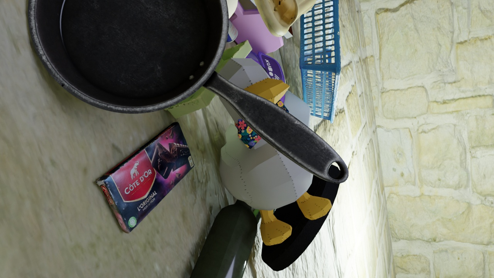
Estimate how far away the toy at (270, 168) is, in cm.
51.4
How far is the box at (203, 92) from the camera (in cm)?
53.2
